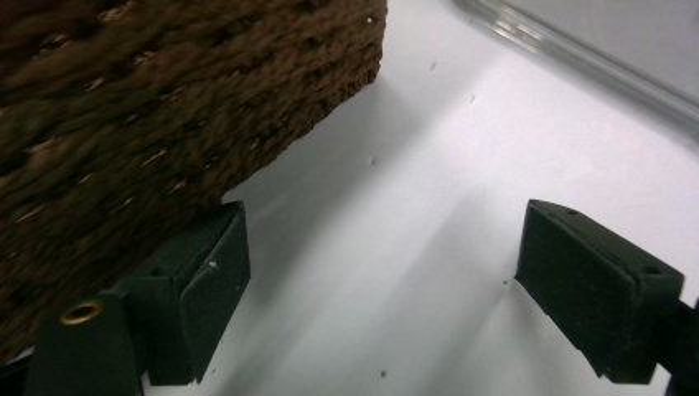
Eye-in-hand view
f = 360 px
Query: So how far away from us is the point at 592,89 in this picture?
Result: 14.2cm
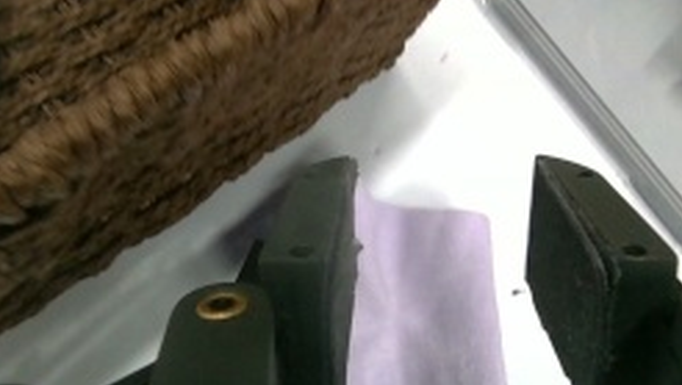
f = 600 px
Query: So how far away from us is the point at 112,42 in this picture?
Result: 21.1cm
